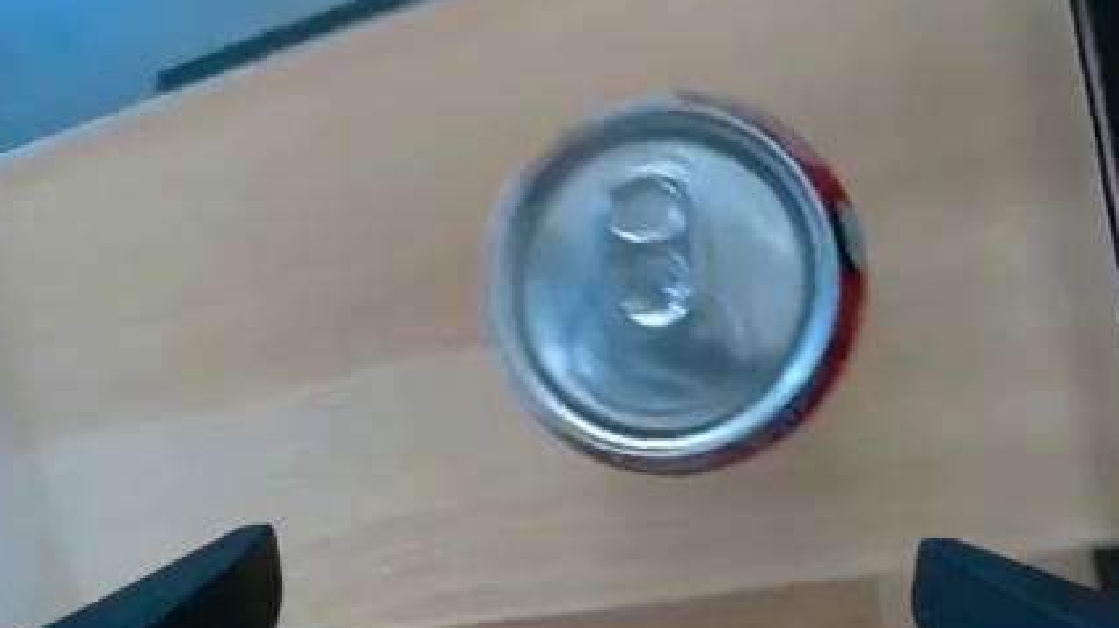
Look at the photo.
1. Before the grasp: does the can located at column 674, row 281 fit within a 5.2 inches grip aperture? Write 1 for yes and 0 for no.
1
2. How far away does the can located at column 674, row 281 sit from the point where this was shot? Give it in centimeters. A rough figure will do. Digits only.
13
